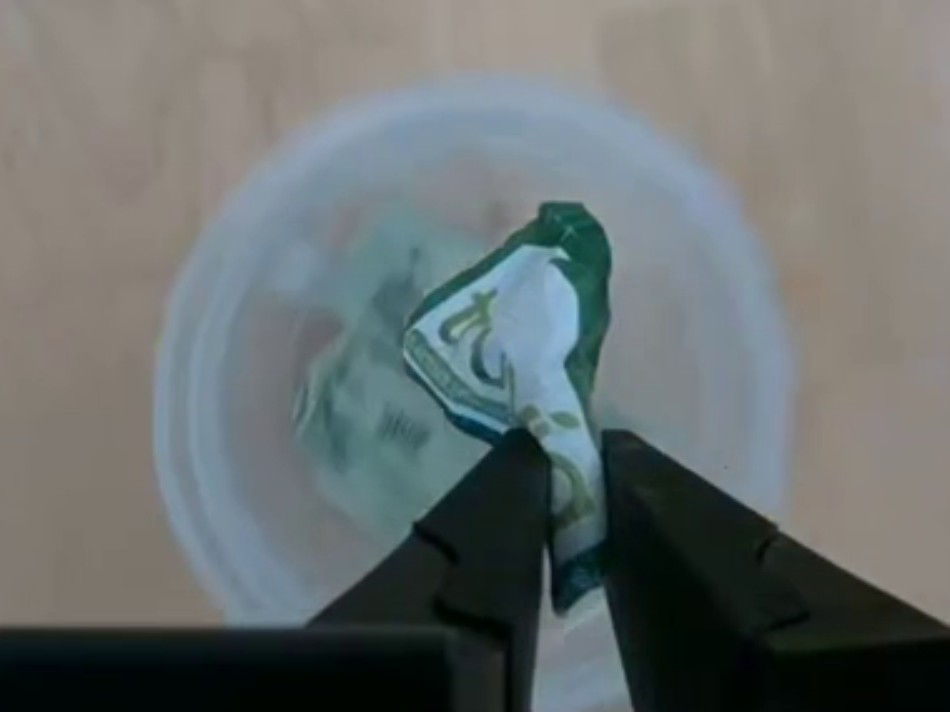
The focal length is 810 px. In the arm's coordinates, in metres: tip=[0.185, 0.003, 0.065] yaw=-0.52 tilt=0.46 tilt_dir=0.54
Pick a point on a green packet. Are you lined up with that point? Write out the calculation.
Green packet: at (502, 339)
Going straight down, the gripper lands at: (457, 419)
Offset right in the picture ≈ -0.009 m, after correcting for the viewing angle (in raw pixels, the point is right of the landing spot)
Offset up in the picture ≈ 0.016 m
Picture right, in the arm's axes = (cos(yaw), sin(yaw)) = (cos(-0.52), sin(-0.52)) = (0.868, -0.497)
Picture up, in the arm's axes = (-sin(yaw), cos(yaw)) = (0.497, 0.868)
Move = offset right * picture right + offset up * picture up = -0.009 * (0.868, -0.497) + 0.016 * (0.497, 0.868) = (0.000, 0.018) m
Goal = tip + move = (0.185, 0.003) + (0.000, 0.018) = (0.185, 0.021) m
Length of the move = sqrt(0.000^2 + 0.018^2) = 0.018 m
Lined up (within 0.02 m)? 0.018 < 0.02, so yes
